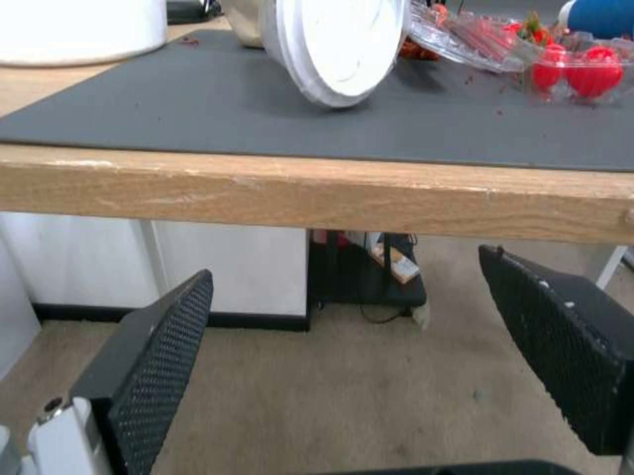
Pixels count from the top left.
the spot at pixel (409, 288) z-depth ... 1.179 meters
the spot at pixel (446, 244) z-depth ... 1.511 meters
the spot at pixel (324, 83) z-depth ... 0.204 meters
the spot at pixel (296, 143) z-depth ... 0.185 meters
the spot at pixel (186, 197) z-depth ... 0.164 meters
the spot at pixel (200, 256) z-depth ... 1.011 meters
